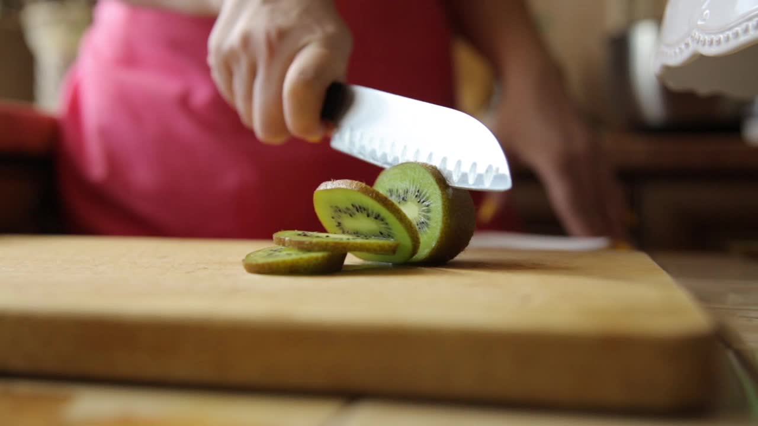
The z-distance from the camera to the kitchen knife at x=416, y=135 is 53.5 centimetres.
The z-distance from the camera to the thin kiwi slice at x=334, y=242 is 46.2 centimetres.
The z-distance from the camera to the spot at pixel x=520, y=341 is 37.1 centimetres.
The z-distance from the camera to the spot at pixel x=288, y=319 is 38.3 centimetres.
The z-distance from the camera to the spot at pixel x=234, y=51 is 57.4 centimetres.
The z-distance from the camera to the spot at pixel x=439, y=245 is 49.1 centimetres.
